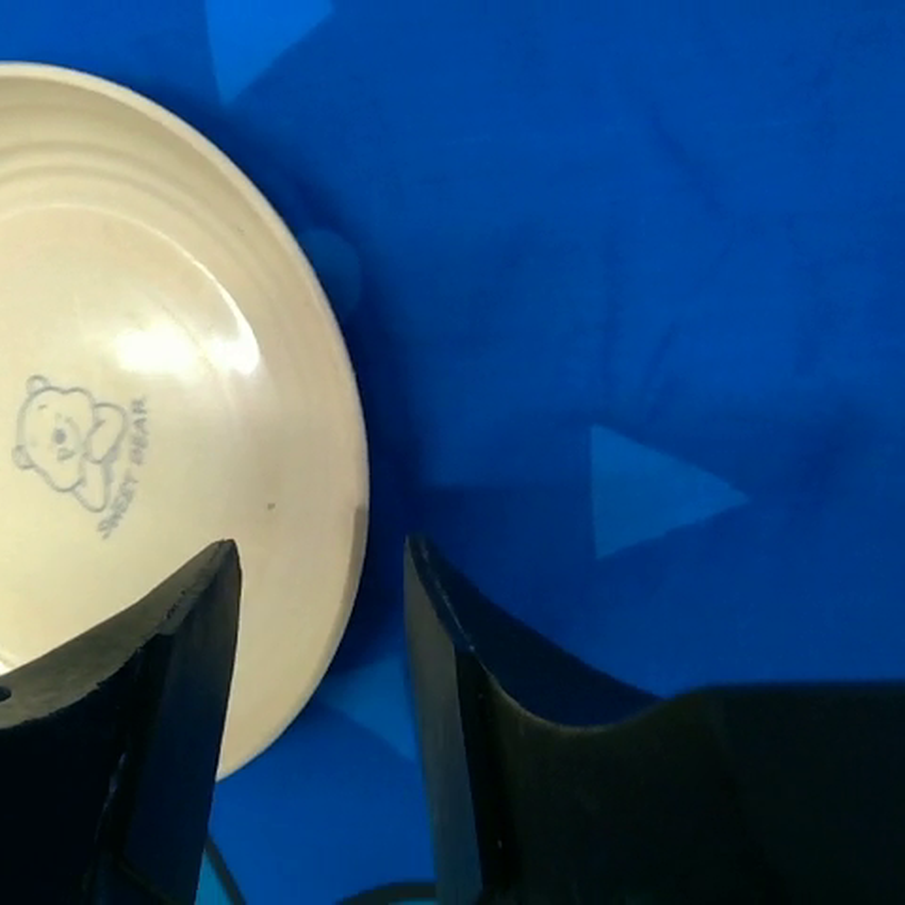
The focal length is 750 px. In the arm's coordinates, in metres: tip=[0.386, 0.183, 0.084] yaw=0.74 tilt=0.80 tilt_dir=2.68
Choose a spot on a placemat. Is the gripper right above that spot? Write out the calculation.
Placemat: at (645, 283)
Going straight down, the gripper lands at: (369, 522)
Error right in the picture ≈ 0.058 m
Error up in the picture ≈ 0.054 m
Picture right, in the arm's axes = (cos(yaw), sin(yaw)) = (cos(0.74), sin(0.74)) = (0.738, 0.674)
Picture up, in the arm's axes = (-sin(yaw), cos(yaw)) = (-0.674, 0.738)
Move = error right · picture right + error up · picture up = 0.058 · (0.738, 0.674) + 0.054 · (-0.674, 0.738) = (0.006, 0.079) m
Goal = tip + move = (0.386, 0.183) + (0.006, 0.079) = (0.392, 0.262) m
Distance to move = √(0.006² + 0.079²) = 0.079 m
Lined up (within 0.02 m)? 0.079 ≥ 0.02, so no
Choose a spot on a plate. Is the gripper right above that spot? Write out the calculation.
Plate: at (42, 378)
Going straight down, the gripper lands at: (369, 522)
Error right in the picture ≈ -0.103 m
Error up in the picture ≈ 0.034 m
Picture right, in the arm's axes = (cos(yaw), sin(yaw)) = (cos(0.74), sin(0.74)) = (0.738, 0.674)
Picture up, in the arm's axes = (-sin(yaw), cos(yaw)) = (-0.674, 0.738)
Move = error right · picture right + error up · picture up = -0.103 · (0.738, 0.674) + 0.034 · (-0.674, 0.738) = (-0.099, -0.044) m
Goal = tip + move = (0.386, 0.183) + (-0.099, -0.044) = (0.287, 0.139) m
Distance to move = √((-0.099)² + (-0.044)²) = 0.108 m
Lined up (within 0.02 m)? 0.108 ≥ 0.02, so no
